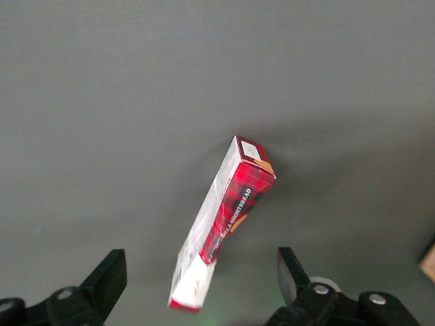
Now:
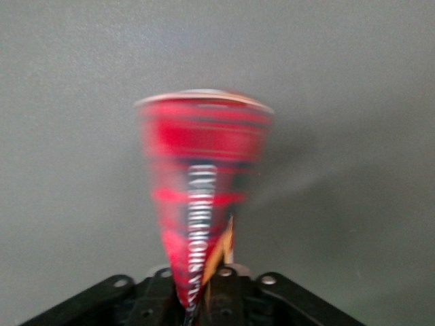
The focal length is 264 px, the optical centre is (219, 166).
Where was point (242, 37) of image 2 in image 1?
[260, 112]
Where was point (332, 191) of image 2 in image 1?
[289, 200]
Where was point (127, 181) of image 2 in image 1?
[180, 172]
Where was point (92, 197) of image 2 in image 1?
[158, 176]
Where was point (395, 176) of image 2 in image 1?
[324, 199]
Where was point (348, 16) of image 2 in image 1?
[317, 114]
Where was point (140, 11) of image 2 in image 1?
[211, 88]
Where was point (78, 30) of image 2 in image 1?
[176, 90]
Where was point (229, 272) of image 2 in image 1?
on the gripper
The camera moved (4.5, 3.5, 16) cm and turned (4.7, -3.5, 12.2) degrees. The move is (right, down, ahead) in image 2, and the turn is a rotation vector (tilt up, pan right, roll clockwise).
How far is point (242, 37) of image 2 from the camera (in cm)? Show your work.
Same point in image 1: (260, 112)
Lens distortion: small
Without the rotation = (260, 112) rotated by (-4.7, 3.5, -12.2) degrees = (266, 125)
Disparity in y = 125 - 37 = 88 px
Pixels from centre = 125 - 166 = -41 px
Depth = (focal length * move down - pixels from centre * move ahead) / disparity = (264 * 3.5 - (-41) * 16) / 88 = (924 - (-656)) / 88 = 1580 / 88 = 18.0 cm
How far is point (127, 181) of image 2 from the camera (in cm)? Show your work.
Same point in image 1: (180, 172)
Lens distortion: small
Without the rotation = (180, 172) rotated by (-4.7, 3.5, -12.2) degrees = (200, 200)
Disparity in x = 200 - 127 = 73 px
Pixels from centre = 200 - 219 = -19 px
Depth = (focal length * move right - pixels from centre * move ahead) / disparity = (264 * 4.5 - (-19) * 16) / 73 = (1188 - (-304)) / 73 = 1492 / 73 = 20.4 cm
